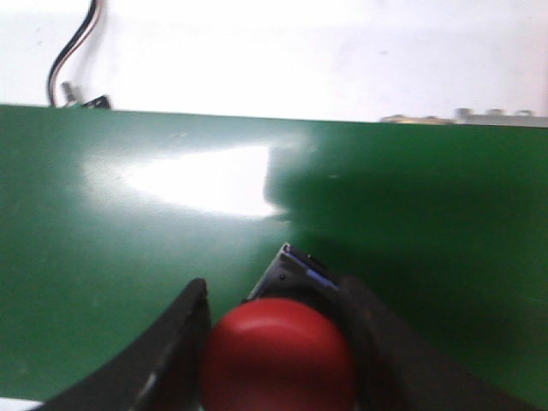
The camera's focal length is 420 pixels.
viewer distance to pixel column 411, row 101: 26.7 cm
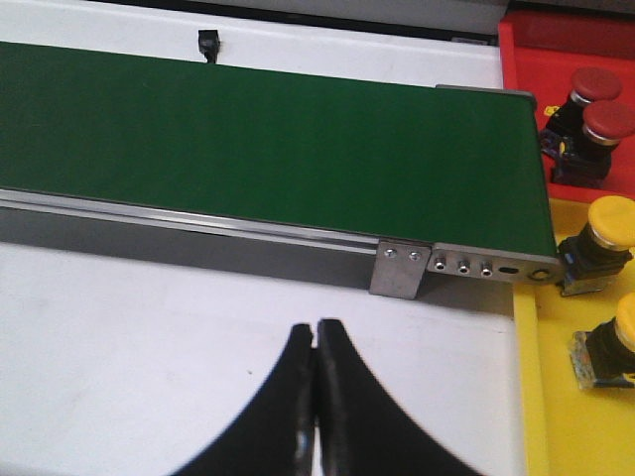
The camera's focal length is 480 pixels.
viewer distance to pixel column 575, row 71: 38.7 cm
